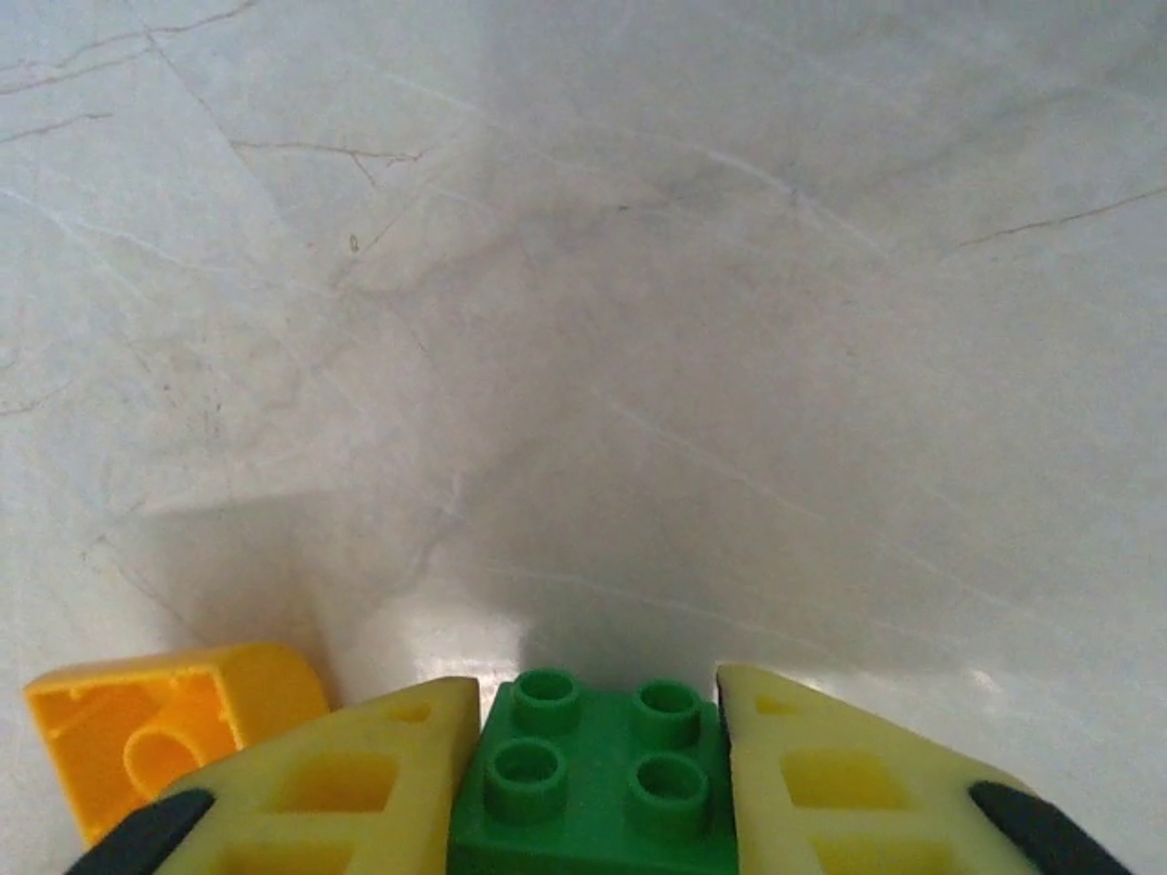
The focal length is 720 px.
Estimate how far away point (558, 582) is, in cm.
10.6
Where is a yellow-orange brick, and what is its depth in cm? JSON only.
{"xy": [165, 730], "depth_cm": 9.6}
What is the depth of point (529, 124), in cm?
9.1
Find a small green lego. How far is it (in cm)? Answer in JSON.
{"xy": [593, 784], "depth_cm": 8.2}
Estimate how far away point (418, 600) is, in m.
0.110
